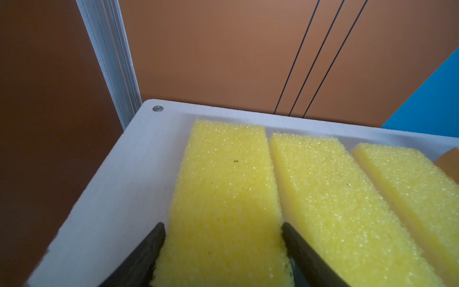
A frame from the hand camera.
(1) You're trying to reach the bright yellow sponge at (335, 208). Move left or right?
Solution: right
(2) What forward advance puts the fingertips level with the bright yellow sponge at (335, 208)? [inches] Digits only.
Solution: 0.6
